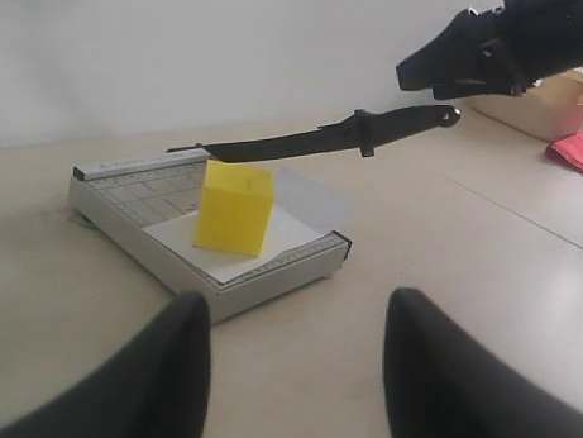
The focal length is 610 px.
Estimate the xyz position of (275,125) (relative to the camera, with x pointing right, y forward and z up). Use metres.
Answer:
(-0.027, 0.974, 0.150)

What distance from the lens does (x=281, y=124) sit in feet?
3.240

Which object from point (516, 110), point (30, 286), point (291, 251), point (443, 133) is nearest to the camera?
point (30, 286)

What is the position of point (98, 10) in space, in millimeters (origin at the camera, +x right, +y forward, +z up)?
(-219, 685, 236)

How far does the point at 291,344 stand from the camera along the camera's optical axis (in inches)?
20.29

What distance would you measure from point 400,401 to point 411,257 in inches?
23.74

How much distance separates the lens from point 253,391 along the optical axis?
46.0 cm

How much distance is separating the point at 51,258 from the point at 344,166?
47.6 cm

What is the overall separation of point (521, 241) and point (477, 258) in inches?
4.68

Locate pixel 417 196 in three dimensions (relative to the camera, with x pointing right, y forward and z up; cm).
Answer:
(18.0, 86.6, 3.2)

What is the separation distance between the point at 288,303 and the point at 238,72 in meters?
0.444

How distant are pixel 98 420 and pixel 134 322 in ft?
1.441

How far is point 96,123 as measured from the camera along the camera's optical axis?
0.763m

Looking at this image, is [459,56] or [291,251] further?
[291,251]

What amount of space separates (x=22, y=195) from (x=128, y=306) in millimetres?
197

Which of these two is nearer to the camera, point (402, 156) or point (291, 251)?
point (291, 251)

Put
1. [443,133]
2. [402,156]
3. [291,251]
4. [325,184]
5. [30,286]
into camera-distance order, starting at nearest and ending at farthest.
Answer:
[30,286] < [291,251] < [325,184] < [402,156] < [443,133]

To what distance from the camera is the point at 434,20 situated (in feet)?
3.918

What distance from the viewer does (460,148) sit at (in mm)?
1123

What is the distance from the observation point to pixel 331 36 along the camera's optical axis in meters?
0.997

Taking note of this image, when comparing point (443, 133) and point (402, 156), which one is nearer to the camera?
point (402, 156)

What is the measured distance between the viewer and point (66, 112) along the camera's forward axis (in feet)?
2.381

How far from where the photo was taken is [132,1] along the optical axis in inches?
27.92
